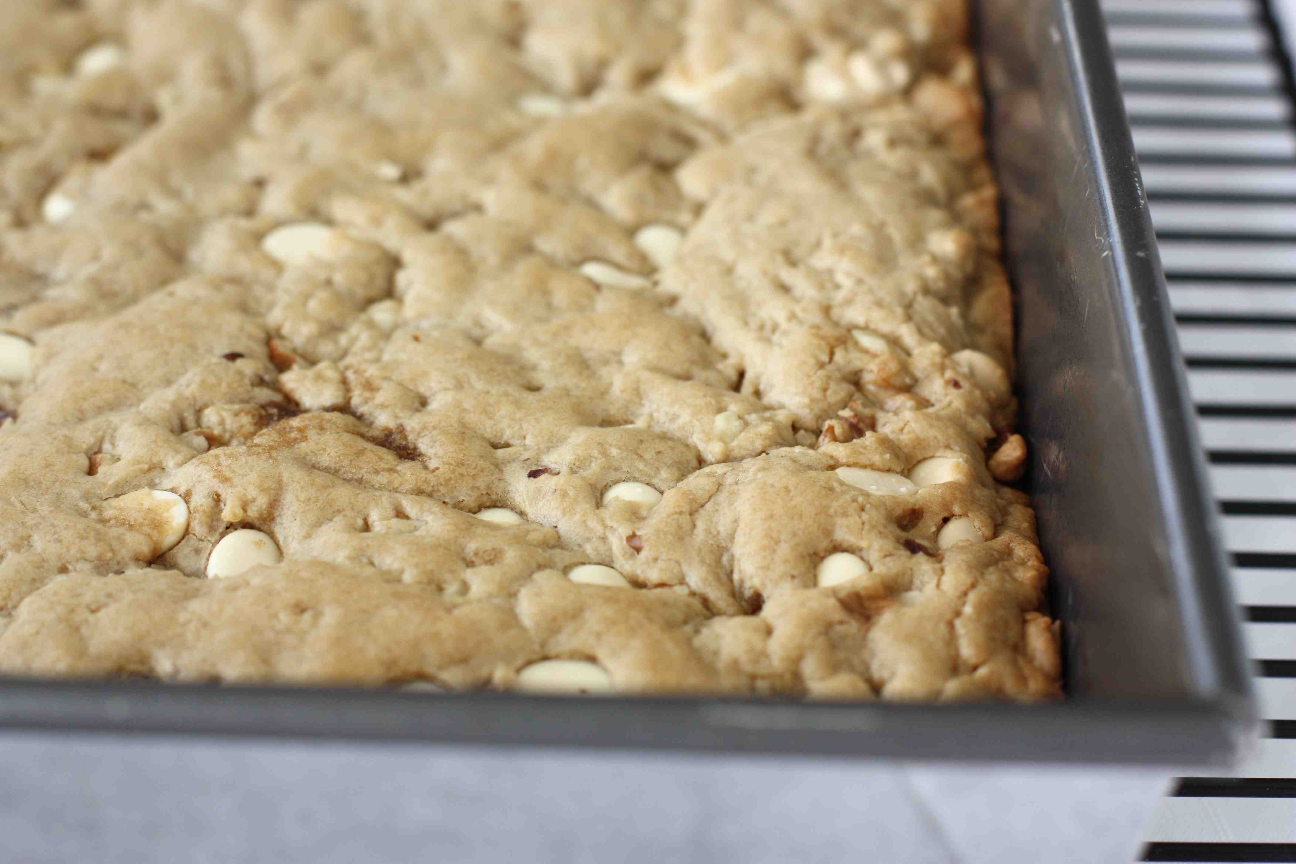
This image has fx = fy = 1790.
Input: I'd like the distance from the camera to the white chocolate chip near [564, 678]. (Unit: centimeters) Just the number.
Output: 21.1
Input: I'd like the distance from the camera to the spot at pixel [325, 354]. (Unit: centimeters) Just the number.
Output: 26.0
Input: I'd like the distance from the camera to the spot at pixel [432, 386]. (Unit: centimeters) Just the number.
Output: 25.1
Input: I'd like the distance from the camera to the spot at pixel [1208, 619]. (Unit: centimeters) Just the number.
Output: 18.5
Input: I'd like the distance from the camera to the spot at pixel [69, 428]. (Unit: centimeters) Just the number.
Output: 24.3
